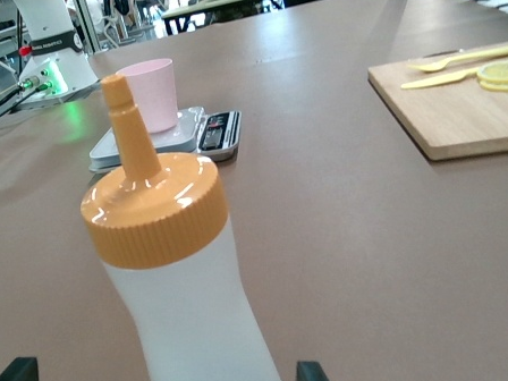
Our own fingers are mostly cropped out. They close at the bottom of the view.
The forward offset of the pink cup from the gripper's fingertips along the gripper's axis is 40.8 cm.
In the photo, the pink cup is found to the left of the gripper.
The distance separating the bottle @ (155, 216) from the fingertips is 6.2 cm.
